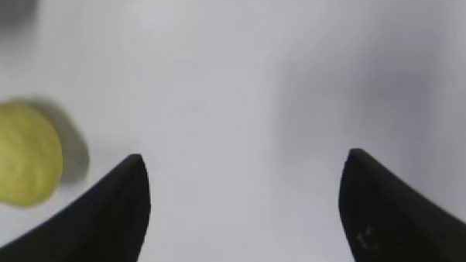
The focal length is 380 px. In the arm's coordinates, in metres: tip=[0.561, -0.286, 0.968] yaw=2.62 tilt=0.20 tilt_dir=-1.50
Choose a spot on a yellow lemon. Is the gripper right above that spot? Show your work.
Yellow lemon: pixel (28, 153)
Spot straight below the gripper: (267, 77)
Error right in the picture ≈ -0.163 m
Error up in the picture ≈ -0.045 m
Picture right, in the arm's axes = (cos(yaw), sin(yaw)) = (cos(2.62), sin(2.62)) = (-0.867, 0.498)
Picture up, in the arm's axes = (-sin(yaw), cos(yaw)) = (-0.498, -0.867)
Move = error right × picture right + error up × picture up = -0.163 × (-0.867, 0.498) + (-0.045) × (-0.498, -0.867) = (0.164, -0.042) m
New position = tip + move = (0.561, -0.286) + (0.164, -0.042) = (0.725, -0.328) m
Length of the move = √(0.164² + (-0.042)²) = 0.169 m
Lined up (within 0.02 m)? 0.169 ≥ 0.02, so no
